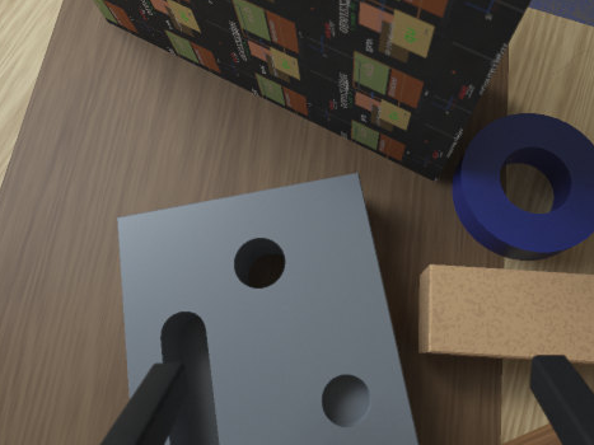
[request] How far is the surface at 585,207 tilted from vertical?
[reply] Roughly 90°.
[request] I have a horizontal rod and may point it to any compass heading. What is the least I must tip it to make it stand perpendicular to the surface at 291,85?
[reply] Roughly 0°.
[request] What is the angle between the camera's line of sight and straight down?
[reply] Roughly 17°.
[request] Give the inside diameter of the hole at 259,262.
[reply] Roughly 0.021 metres.
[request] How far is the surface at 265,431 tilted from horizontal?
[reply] Roughly 0°.
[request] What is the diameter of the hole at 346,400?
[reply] Roughly 0.018 metres.
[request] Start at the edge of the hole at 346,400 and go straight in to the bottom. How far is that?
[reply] Roughly 0.010 metres.
